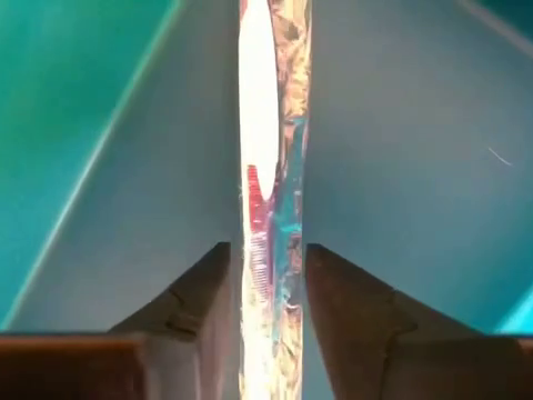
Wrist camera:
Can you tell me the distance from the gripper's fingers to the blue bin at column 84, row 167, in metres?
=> 0.075 m
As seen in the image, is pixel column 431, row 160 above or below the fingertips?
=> above
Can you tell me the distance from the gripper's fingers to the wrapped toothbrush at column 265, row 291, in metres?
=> 0.015 m
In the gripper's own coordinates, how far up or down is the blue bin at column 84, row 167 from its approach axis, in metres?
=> 0.021 m up
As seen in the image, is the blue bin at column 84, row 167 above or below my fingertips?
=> above
